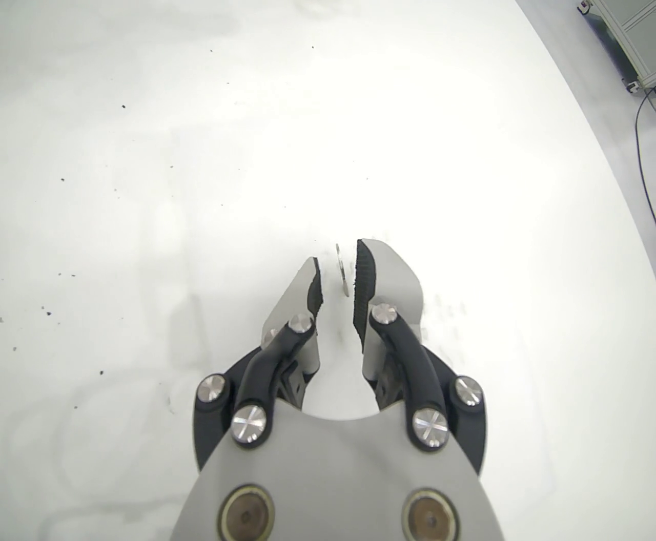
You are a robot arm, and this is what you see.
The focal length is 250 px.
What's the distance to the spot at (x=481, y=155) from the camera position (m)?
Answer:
0.188 meters
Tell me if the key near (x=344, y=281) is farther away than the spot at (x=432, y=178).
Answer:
Nope
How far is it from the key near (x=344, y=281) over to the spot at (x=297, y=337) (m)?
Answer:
0.076 meters
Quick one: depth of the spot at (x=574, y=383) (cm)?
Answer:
16.4 centimeters
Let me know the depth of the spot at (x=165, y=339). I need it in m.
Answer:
0.125 meters
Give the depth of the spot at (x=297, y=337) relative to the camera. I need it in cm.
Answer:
7.3 centimeters
